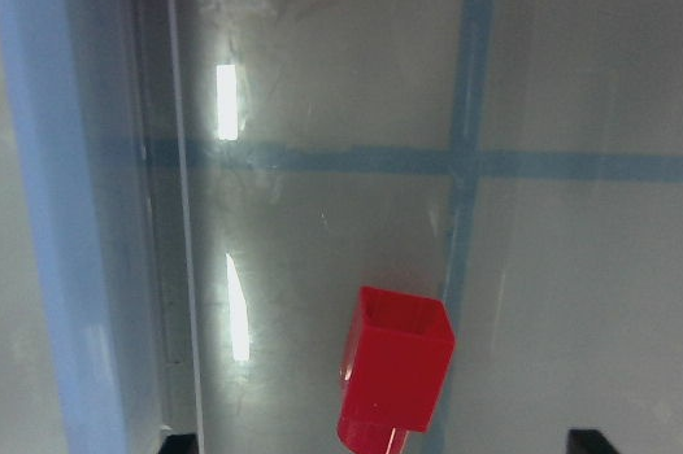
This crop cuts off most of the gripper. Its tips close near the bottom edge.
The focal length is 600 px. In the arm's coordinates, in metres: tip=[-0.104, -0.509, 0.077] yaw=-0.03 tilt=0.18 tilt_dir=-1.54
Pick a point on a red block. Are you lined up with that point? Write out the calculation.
Red block: at (396, 370)
Where the gripper would land: (369, 373)
Gap right in the image ≈ 0.009 m
Gap up in the image ≈ 0.001 m
Image right, in the arm's axes = (cos(yaw), sin(yaw)) = (cos(-0.03), sin(-0.03)) = (1.000, -0.030)
Image up, in the arm's axes = (-sin(yaw), cos(yaw)) = (0.030, 1.000)
Move = gap right × image right + gap up × image up = 0.009 × (1.000, -0.030) + 0.001 × (0.030, 1.000) = (0.009, 0.001) m
Target = tip + move = (-0.104, -0.509) + (0.009, 0.001) = (-0.095, -0.508) m
Length of the move = √(0.009² + 0.001²) = 0.009 m
Lined up (within 0.02 m)? 0.009 < 0.02, so yes
